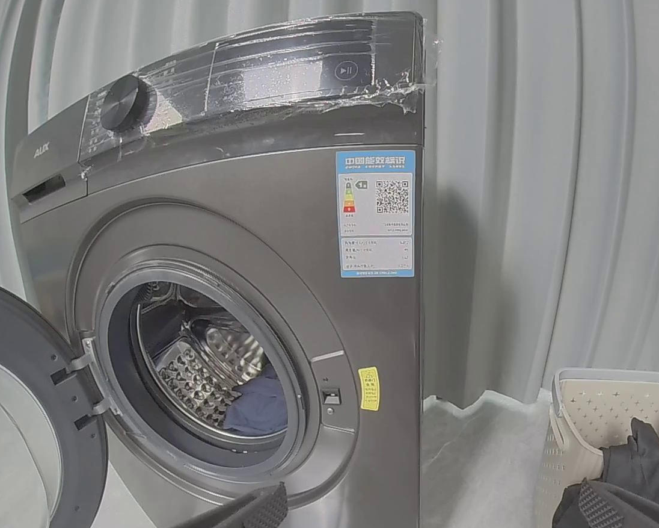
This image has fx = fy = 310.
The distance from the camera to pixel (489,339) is 87.0 cm.
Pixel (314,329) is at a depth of 31.8 cm.
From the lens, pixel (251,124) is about 28.1 cm away.
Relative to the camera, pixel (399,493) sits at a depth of 33.6 cm.
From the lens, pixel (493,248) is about 79.5 cm away.
